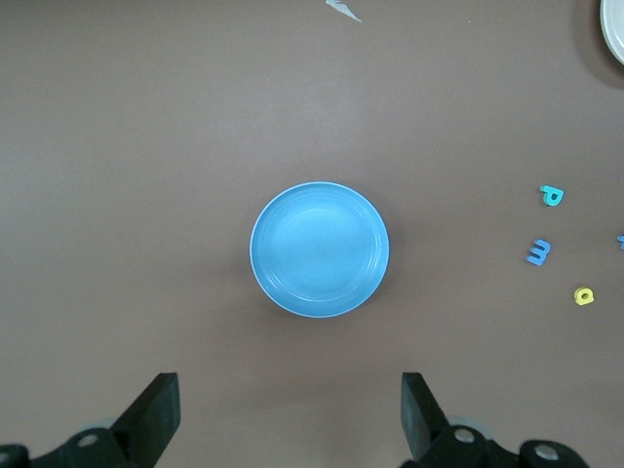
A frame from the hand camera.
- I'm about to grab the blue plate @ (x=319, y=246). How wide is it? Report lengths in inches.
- 7.7 inches
